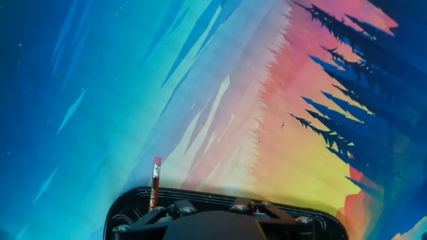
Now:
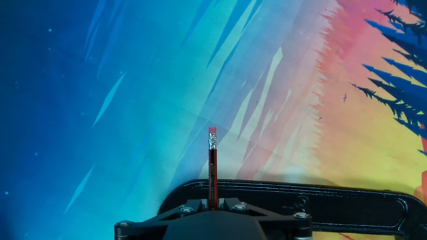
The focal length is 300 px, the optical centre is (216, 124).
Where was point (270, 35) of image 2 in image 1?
[220, 64]
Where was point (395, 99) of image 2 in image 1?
[329, 129]
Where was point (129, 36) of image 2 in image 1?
[91, 55]
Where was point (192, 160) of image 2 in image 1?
[143, 169]
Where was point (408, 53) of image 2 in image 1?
[346, 89]
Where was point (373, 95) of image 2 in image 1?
[308, 124]
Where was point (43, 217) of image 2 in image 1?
[14, 207]
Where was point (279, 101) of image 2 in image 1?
[223, 124]
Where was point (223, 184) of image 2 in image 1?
[165, 193]
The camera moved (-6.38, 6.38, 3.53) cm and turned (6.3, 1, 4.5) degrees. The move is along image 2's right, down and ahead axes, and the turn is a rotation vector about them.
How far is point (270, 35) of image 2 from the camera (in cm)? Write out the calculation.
Same point in image 1: (220, 64)
Lens distortion: small
With the camera's turn undone = (220, 64) rotated by (-6.3, -1, -4.5) degrees = (211, 98)
Parallax in y = 98 - 35 = 63 px
Pixels from centre = 98 - 124 = -26 px
Depth = (focal length × move down - pixels from centre × move ahead) / parallax = (300 × 6.38 - (-26) × 3.53) / 63 = (1914 - (-91.78)) / 63 = 2005.78 / 63 = 31.8 cm
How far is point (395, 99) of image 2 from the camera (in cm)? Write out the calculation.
Same point in image 1: (329, 129)
Lens distortion: small
With the camera's turn undone = (329, 129) rotated by (-6.3, -1, -4.5) degrees = (325, 153)
Parallax in x = 325 - 395 = -70 px
Pixels from centre = 325 - 216 = 109 px
Depth = (focal length × move right - pixels from centre × move ahead) / parallax = (300 × (-6.38) - 109 × 3.53) / (-70) = (-1914 - 384.77) / (-70) = -2298.77 / (-70) = 32.8 cm
